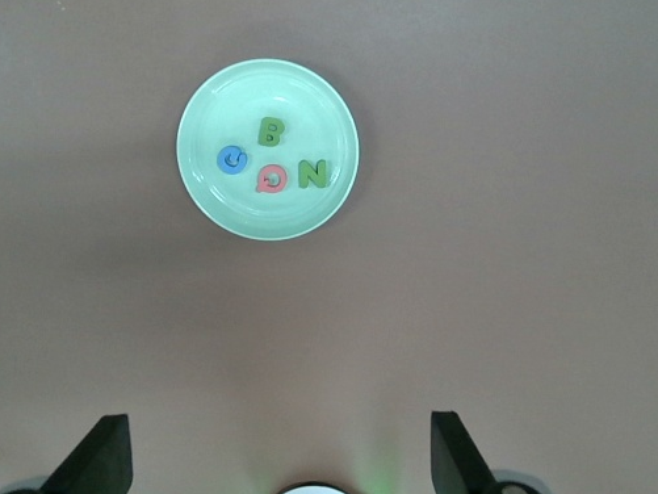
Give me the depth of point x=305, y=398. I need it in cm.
68.6 centimeters.

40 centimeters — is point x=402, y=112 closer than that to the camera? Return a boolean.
False

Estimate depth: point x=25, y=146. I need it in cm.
56.4 centimeters.

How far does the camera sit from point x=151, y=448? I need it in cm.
70.8 centimeters.

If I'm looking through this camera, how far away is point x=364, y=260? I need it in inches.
24.5 inches.

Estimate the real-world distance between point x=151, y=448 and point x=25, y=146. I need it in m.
0.434 meters.

